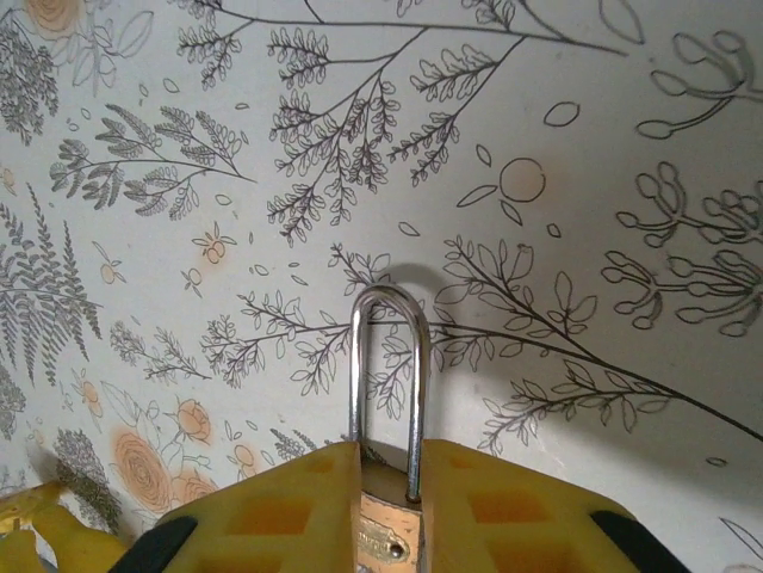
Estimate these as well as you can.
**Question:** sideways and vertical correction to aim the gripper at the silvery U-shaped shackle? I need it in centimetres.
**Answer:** right 0.1 centimeters; up 2.3 centimeters

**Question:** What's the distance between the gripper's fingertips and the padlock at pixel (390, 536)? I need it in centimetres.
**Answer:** 3.8 centimeters

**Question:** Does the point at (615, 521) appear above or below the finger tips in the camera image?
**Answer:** below

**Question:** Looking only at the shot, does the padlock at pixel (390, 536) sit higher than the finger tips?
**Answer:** no

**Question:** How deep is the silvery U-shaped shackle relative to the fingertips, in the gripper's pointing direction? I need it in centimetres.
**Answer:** 2.9 centimeters

